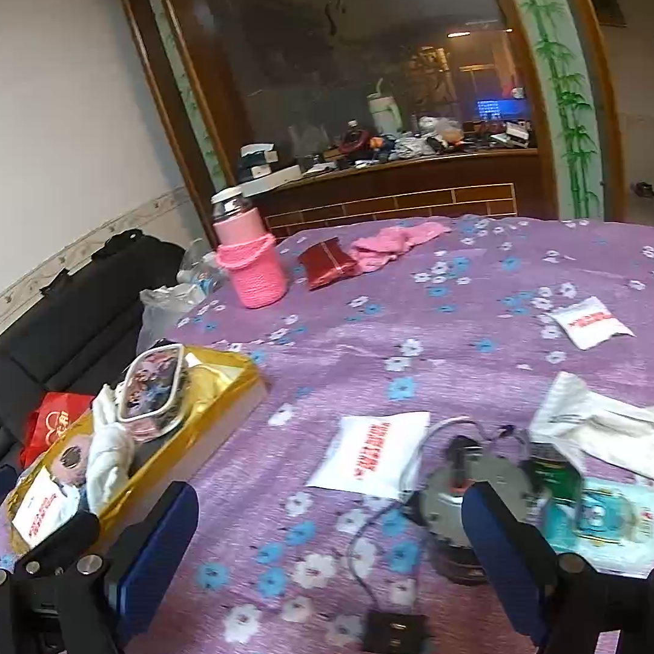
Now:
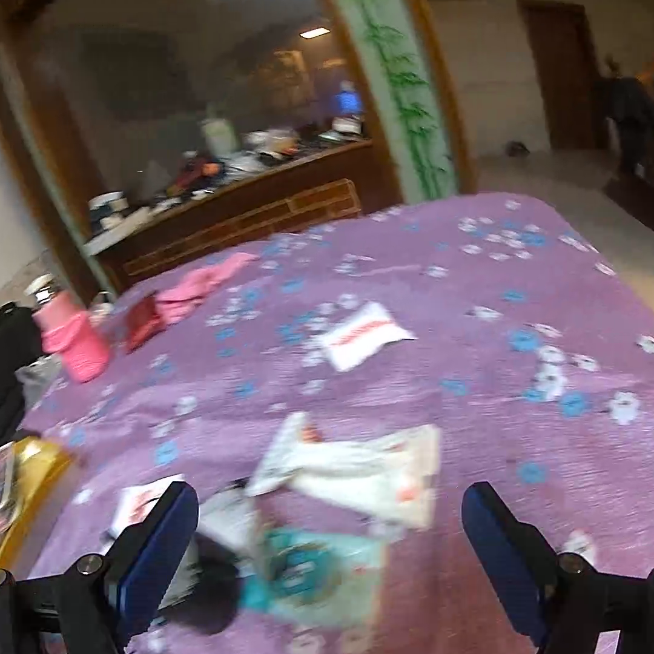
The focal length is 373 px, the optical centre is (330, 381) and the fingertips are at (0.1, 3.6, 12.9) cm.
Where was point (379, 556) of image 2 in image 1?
out of view
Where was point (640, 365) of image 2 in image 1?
out of view
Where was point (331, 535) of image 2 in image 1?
[613, 483]
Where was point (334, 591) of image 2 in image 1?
[631, 532]
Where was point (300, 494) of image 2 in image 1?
[574, 445]
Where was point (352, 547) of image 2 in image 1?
[637, 495]
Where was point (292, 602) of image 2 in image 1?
[594, 540]
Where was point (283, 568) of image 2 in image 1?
[582, 509]
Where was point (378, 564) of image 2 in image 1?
out of view
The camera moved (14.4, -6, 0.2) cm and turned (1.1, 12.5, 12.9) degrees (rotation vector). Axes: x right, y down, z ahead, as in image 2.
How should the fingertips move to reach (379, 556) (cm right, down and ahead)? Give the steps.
Match in image 1: out of view, so can't triangulate
Depth by eye ≈ 18.5 cm
Right of the camera ≈ 2.7 cm
Down from the camera ≈ 9.4 cm
Offset = (right, down, depth) − fingertips = (2.7, 9.4, 18.5) − (0.1, 3.6, 12.9) = (2.6, 5.8, 5.6) cm
Between the fingers? no
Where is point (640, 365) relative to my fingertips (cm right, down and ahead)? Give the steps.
Match in image 1: out of view, so can't triangulate
Depth by eye ≈ 21.2 cm
Right of the camera ≈ 23.8 cm
Down from the camera ≈ -1.3 cm
Offset = (right, down, depth) − fingertips = (23.8, -1.3, 21.2) − (0.1, 3.6, 12.9) = (23.7, -4.9, 8.3) cm
Between the fingers? no
